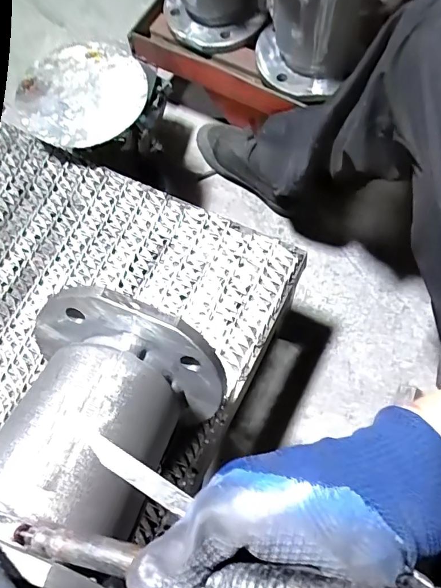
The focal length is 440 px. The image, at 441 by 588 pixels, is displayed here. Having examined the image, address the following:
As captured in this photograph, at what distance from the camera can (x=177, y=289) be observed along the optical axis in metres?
0.53

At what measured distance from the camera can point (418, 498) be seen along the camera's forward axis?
0.18 metres

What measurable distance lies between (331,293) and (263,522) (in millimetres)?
585

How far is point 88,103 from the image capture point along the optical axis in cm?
57.6

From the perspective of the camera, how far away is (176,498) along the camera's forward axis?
0.22 metres

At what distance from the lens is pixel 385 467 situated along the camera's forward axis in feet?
0.59

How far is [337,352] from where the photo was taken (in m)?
0.69

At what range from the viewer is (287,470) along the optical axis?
184 millimetres

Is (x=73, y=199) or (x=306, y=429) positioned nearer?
(x=73, y=199)

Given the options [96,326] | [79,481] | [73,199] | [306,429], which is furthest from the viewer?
[306,429]

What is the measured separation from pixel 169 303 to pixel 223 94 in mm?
406

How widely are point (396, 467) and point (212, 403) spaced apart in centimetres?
23.4

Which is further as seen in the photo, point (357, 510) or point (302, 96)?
point (302, 96)

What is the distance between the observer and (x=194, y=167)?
0.82m

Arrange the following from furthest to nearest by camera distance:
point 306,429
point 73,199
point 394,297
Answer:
point 394,297
point 306,429
point 73,199

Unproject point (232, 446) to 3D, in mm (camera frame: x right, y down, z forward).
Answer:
(18, 229, 645)

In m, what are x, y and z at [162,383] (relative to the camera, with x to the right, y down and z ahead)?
(-0.047, 0.073, 0.351)

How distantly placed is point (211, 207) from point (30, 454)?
579 mm

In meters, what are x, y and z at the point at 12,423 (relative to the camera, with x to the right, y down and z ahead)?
(-0.145, 0.090, 0.306)

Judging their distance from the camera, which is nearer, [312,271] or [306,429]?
[306,429]

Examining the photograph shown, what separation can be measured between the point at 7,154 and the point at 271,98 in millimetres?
389

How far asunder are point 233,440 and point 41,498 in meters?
0.42

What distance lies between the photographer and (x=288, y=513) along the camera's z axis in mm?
172
